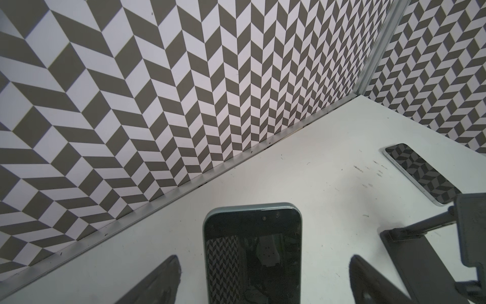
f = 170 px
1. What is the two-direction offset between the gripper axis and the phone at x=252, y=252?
Left: 0.1 in; down: 1.3 in
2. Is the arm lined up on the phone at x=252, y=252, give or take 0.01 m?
No
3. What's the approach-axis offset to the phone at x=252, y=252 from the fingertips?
1.0 in
